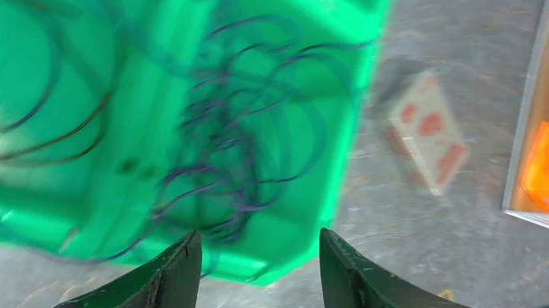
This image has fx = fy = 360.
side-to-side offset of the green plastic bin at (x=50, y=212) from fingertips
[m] left by 0.107
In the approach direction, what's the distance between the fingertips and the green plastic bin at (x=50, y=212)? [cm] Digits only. 2.9
